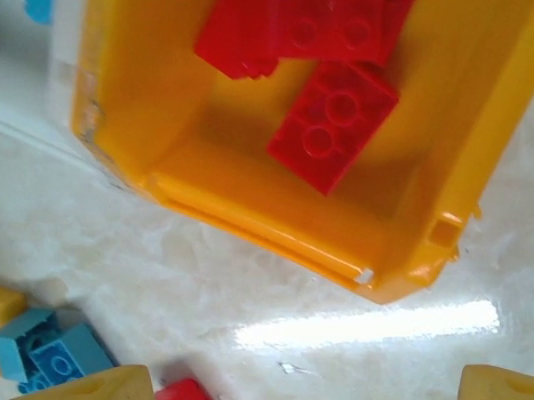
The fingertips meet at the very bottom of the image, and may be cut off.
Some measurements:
* **fingertip-to-orange bin at (486, 144) lateral offset:** Right: 5 centimeters
* **Up or down in image to aim the jaws at the orange bin at (486, 144):** Up
